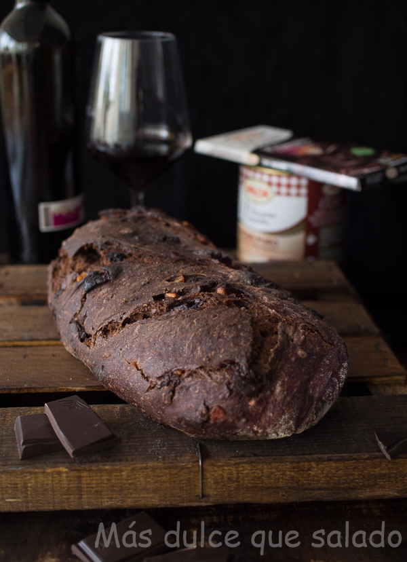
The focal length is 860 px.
Estimate the extra distance from the camera to the tin can at (287, 217) compared with the chocolate piece on wood at (79, 426). I need it in meters. Round it.
=> about 0.24 m
Determine the distance from the wine glass at (138, 106) to the bread loaf at (191, 330). I need it in meters. Round it.
=> about 0.28 m
Which is closer to the camera if you compare the bread loaf and the bottle label at (60, 214)?
=> the bread loaf
camera to the wine glass distance pls
I need it in meters. Round it.
=> about 0.78 m
Find the depth of the surface at (294, 100). I need it in meters. Round it.
=> about 0.95 m
How far back from the lens is the surface at (168, 86) (meters)? Round it.
=> about 0.79 m
